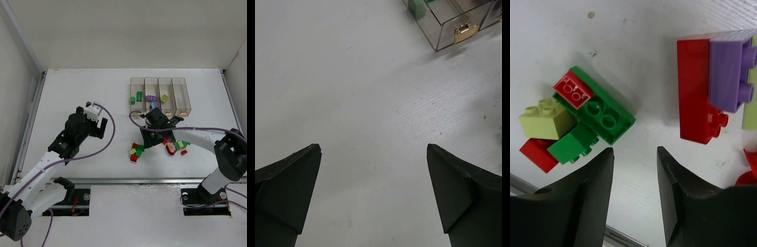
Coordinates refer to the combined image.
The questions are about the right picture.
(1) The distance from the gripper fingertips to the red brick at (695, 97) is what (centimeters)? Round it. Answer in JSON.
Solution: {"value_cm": 6}
